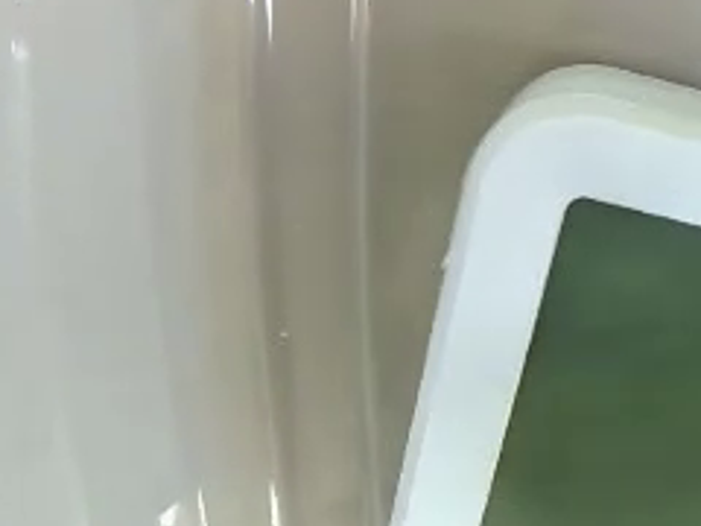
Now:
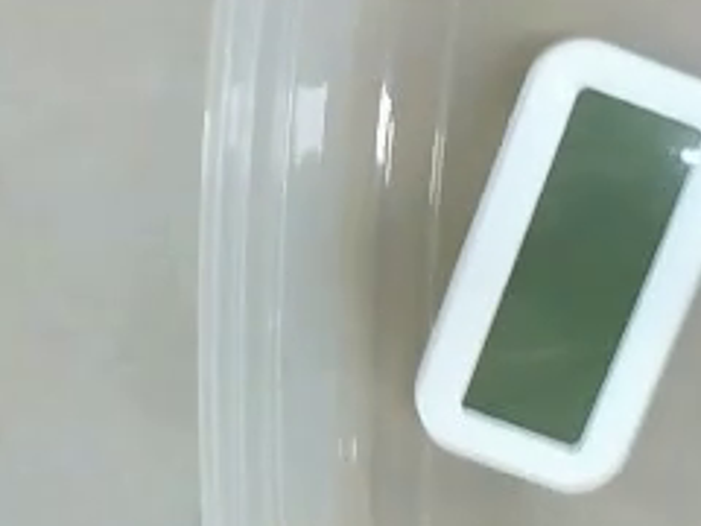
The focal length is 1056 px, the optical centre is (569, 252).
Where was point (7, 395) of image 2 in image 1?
out of view
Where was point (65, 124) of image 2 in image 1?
out of view
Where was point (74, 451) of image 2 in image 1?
out of view
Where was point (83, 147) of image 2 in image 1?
out of view
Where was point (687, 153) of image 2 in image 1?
out of view
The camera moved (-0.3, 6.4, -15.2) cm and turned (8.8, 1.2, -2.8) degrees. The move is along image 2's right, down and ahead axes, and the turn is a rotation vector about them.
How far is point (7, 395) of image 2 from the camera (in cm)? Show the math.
Same point in image 1: out of view, so can't triangulate
Estimated depth ~ 38.8 cm
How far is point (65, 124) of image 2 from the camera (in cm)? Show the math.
Same point in image 1: out of view, so can't triangulate
Estimated depth ~ 36.8 cm
